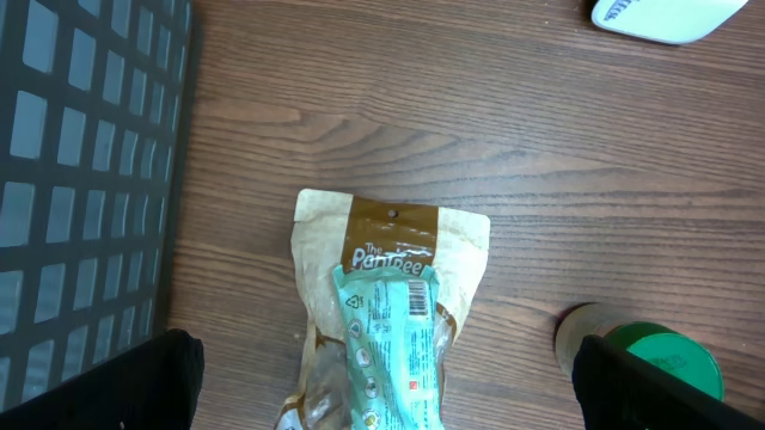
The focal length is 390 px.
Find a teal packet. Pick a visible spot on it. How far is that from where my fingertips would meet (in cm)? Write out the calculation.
Where the fingertips would meet: pixel (379, 353), depth ≈ 9.5 cm
Teal packet: pixel (386, 296), depth ≈ 26.6 cm
Ahead = object depth - fingertip depth = 26.6 - 9.5 = 17.1 cm
Right of the fingertips ≈ 0.3 cm
Down from the fingertips ≈ 2.2 cm
Straight-line distance = √(ahead² + right² + down²) = √(17.1² + 0.3² + 2.2²) = 17.2 cm
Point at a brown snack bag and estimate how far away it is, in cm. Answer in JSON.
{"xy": [362, 233], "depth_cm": 29.2}
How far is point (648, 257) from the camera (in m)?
0.311
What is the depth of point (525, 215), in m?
0.313
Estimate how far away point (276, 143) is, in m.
0.318
